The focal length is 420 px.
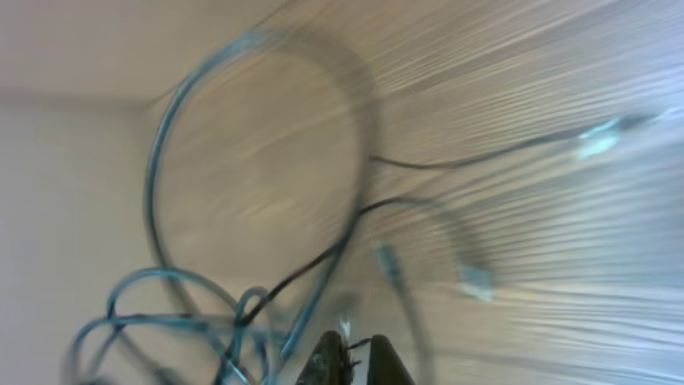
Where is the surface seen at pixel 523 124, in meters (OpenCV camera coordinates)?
(0.161, -0.061, 0.368)

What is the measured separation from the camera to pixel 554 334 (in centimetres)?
36.6

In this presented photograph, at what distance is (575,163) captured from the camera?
0.338 metres

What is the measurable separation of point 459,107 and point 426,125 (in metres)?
0.043

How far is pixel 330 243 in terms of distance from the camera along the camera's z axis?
58.1 centimetres

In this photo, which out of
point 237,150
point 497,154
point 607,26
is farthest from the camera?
point 237,150

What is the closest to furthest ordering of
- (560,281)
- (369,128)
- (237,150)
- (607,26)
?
(607,26) < (560,281) < (369,128) < (237,150)

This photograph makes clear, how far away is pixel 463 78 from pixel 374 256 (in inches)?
9.27

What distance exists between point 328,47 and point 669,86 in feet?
1.217

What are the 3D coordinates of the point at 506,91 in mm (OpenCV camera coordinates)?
(149, -91, 376)

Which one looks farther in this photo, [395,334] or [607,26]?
[395,334]

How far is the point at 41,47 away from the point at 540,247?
73.0cm

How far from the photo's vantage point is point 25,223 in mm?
762

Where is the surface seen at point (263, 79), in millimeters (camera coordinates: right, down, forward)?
(-118, -171, 654)

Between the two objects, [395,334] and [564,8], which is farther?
[395,334]

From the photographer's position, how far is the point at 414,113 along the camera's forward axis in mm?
454

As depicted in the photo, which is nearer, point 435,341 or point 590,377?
point 590,377

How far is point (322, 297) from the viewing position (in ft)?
1.999

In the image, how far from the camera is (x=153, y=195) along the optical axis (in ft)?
2.969

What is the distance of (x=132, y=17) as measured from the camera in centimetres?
58.8

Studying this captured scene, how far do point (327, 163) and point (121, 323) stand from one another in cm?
57.6

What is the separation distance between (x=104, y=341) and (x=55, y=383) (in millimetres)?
96

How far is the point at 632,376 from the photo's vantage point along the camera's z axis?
1.056ft
